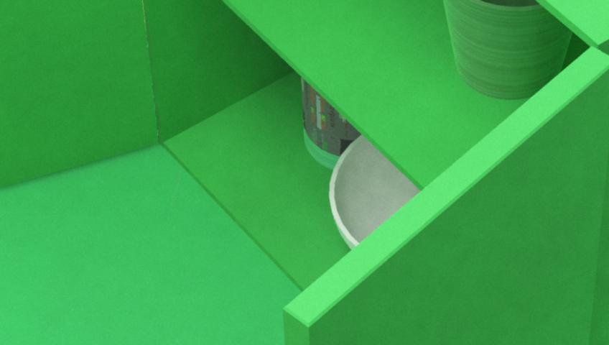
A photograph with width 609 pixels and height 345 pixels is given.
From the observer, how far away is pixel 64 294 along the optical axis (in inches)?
55.91

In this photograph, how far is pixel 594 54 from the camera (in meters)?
0.981

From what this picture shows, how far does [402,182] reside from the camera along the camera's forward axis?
1451 millimetres

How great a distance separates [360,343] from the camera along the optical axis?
930 mm

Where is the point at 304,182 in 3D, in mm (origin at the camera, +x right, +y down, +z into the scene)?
(0, 7, 1470)

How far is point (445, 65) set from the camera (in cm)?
125.8

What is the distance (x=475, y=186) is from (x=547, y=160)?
54mm

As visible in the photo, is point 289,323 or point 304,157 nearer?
point 289,323

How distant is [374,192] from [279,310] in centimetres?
10.0

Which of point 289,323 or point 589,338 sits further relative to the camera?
point 589,338

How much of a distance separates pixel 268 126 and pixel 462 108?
0.951 ft

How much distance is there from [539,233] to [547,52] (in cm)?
22.1

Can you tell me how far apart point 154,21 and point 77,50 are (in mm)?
51

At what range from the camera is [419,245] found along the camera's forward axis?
92.4cm

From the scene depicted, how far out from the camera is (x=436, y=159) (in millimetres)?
1211

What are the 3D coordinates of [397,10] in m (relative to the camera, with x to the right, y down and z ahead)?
(0.053, -0.091, 1.288)

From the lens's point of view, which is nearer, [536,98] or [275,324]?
[536,98]

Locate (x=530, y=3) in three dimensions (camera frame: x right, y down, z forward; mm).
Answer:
(125, -93, 1261)

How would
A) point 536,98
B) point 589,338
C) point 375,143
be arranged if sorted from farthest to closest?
1. point 375,143
2. point 589,338
3. point 536,98

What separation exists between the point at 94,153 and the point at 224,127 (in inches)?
3.46

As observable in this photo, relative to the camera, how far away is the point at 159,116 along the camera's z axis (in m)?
1.479

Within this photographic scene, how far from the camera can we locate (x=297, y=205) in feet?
4.780

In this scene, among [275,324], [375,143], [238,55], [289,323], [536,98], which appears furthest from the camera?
[238,55]
